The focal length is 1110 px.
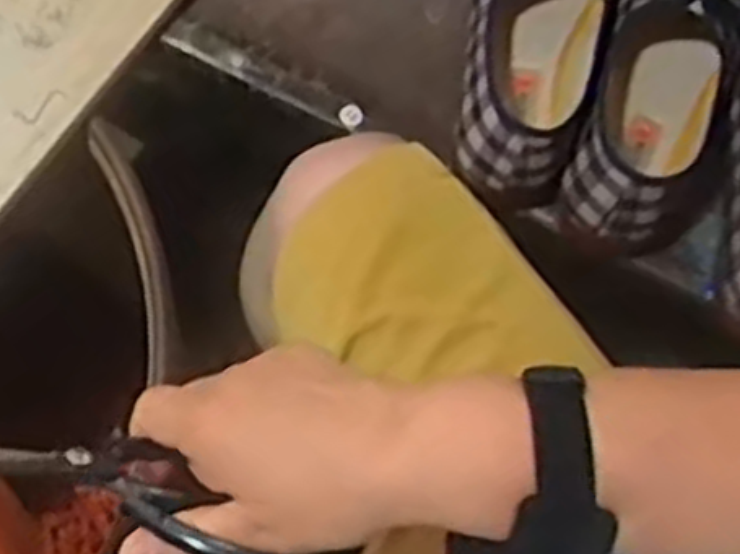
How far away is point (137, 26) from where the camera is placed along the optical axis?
663mm

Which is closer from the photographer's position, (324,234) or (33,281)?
(324,234)

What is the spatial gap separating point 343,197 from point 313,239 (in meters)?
0.03

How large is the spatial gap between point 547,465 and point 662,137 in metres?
0.34

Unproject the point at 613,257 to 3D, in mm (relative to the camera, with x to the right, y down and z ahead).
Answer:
(142, -12, 673)

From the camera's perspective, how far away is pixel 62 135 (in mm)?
646

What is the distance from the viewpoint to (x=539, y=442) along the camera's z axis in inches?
17.10

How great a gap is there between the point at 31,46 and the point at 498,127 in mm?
285

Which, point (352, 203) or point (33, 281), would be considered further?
point (33, 281)

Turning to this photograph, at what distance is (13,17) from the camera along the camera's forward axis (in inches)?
25.92

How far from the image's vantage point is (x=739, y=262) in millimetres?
654

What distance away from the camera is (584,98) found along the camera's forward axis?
65.2cm

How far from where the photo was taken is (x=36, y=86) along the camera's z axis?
0.65 meters

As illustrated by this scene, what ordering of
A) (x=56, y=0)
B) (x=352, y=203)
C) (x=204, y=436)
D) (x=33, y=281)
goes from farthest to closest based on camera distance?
(x=33, y=281) → (x=56, y=0) → (x=352, y=203) → (x=204, y=436)

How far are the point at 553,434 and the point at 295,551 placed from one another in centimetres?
10.8

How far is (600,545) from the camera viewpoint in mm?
442

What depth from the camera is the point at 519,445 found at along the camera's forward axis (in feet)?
1.42

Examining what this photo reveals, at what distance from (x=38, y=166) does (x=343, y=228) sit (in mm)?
190

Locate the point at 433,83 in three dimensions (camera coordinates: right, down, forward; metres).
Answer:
(0.040, -0.122, 0.700)

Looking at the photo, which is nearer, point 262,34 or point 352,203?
point 352,203

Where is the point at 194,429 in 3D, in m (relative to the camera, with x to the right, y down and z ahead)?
(-0.071, 0.061, 0.452)

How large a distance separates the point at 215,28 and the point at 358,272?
212mm

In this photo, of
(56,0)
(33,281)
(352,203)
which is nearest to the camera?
(352,203)
